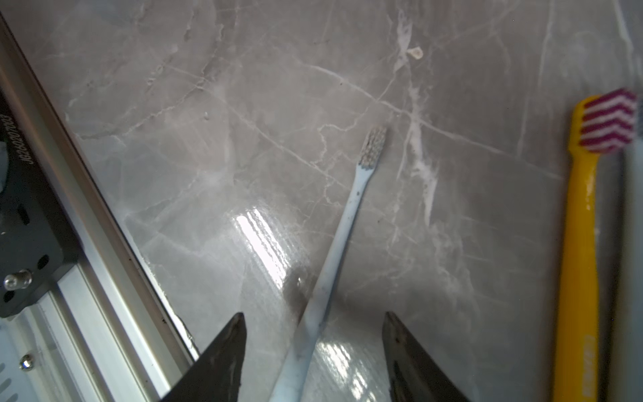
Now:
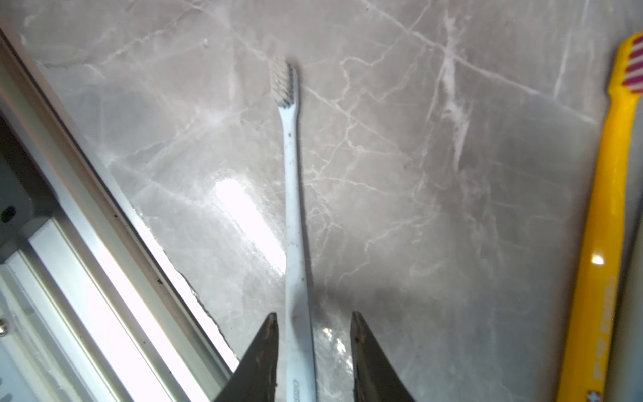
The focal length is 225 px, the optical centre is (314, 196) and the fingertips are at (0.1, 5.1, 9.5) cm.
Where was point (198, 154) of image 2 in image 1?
[197, 209]
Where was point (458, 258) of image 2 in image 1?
[435, 311]
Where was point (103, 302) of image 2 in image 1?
[113, 341]
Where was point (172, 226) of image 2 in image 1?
[173, 273]
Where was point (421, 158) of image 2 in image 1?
[394, 213]
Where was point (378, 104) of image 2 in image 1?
[352, 165]
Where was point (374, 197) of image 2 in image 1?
[351, 249]
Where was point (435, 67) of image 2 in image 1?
[403, 131]
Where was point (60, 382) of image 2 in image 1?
out of view
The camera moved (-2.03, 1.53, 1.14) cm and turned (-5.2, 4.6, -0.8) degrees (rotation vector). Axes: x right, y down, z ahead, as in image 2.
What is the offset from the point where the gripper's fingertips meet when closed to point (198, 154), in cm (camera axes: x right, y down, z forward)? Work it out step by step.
In image 1: (197, 209)
Lens distortion: small, but non-square pixels can throw off triangulation
Estimated depth ≈ 12.1 cm
Right of the camera ≈ -6.2 cm
Down from the camera ≈ -2.1 cm
Offset = (right, down, depth) − fingertips = (-6.2, -2.1, 12.1) − (0.1, 5.1, 9.5) = (-6.3, -7.2, 2.6) cm
Is that point where the fingertips would close? no
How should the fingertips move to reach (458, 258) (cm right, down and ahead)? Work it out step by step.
In image 1: (435, 311)
Lens distortion: small
Corrected for the turn = (435, 311) rotated by (5.2, -4.6, 0.8) degrees = (407, 284)
Parallax in x = 407 − 458 = -51 px
Pixels from centre = 407 − 314 = 93 px
Depth = (focal length × move right − pixels from centre × move ahead) / parallax = (225 × (-2.03) − 93 × 1.14) / (-51) = (-456.75 − 106.02) / (-51) = -562.77 / (-51) = 11.0 cm
Right of the camera ≈ 7.0 cm
Down from the camera ≈ 2.8 cm
Offset = (right, down, depth) − fingertips = (7.0, 2.8, 11.0) − (0.1, 5.1, 9.5) = (6.9, -2.3, 1.5) cm
Is that point where the fingertips would close? no
